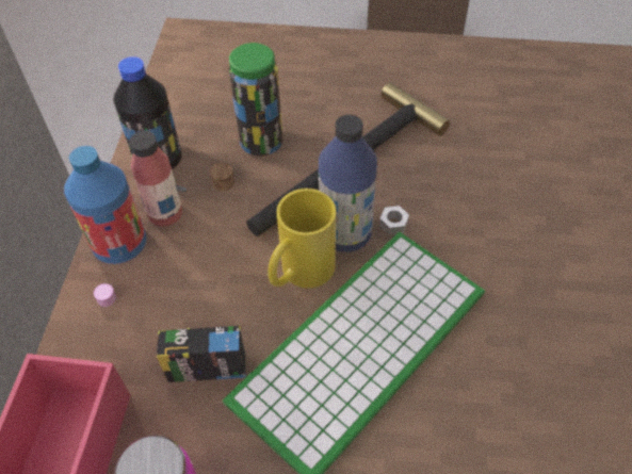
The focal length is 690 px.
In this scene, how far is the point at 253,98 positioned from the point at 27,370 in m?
0.41

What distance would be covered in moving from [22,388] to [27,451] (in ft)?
0.24

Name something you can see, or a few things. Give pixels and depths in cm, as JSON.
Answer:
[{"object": "hammer", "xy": [374, 139], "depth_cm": 94.2}, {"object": "bottle", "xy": [103, 207], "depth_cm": 77.0}, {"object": "mug", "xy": [305, 249], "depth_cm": 76.4}]

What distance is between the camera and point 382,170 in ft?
3.08

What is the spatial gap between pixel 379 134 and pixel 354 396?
1.251ft

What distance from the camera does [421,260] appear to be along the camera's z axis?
0.83 meters

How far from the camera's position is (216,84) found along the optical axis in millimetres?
1048

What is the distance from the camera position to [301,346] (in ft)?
2.51

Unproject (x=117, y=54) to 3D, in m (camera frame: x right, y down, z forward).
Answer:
(-0.682, -0.628, 2.380)

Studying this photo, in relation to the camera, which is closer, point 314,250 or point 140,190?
point 314,250

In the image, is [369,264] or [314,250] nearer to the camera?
[314,250]

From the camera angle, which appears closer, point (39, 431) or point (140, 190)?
point (39, 431)

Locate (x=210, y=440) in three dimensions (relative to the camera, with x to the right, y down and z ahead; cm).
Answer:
(-11.0, 21.2, 72.1)

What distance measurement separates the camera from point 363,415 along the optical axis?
719 mm

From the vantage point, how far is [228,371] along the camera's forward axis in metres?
0.74

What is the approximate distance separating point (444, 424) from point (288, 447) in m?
0.17

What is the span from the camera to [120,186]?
2.558 ft

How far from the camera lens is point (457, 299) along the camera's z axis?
796 mm
